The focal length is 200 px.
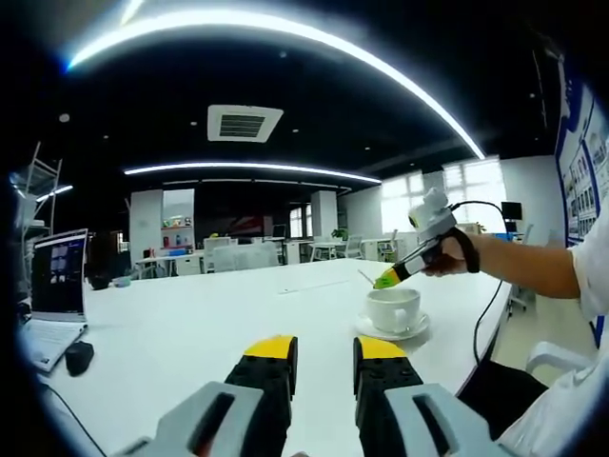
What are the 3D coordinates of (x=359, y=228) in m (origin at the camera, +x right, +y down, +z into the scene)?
(1.359, -0.653, 6.788)

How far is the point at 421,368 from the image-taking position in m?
0.214

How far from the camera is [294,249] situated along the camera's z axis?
6146 millimetres

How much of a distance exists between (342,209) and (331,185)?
109.7 centimetres

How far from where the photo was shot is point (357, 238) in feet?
14.282

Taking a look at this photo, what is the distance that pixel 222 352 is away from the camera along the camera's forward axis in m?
0.278

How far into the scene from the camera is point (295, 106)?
84.34 inches

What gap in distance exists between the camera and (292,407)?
17.1 cm

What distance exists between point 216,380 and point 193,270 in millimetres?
3114

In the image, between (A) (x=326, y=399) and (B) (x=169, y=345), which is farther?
(B) (x=169, y=345)

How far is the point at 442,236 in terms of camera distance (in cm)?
28.7

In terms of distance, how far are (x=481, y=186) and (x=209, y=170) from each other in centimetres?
638.0

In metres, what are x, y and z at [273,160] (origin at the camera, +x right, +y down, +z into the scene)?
(-0.971, -1.827, 3.881)

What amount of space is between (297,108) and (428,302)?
2.698m

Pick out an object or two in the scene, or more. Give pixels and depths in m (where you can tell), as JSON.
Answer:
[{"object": "cup", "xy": [392, 309], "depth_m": 0.299}, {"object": "white tabletop", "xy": [191, 333], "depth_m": 0.331}, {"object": "laptop", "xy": [57, 286]}]

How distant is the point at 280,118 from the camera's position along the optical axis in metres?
2.378

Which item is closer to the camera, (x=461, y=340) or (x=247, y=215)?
(x=461, y=340)

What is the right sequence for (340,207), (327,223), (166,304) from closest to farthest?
1. (166,304)
2. (327,223)
3. (340,207)
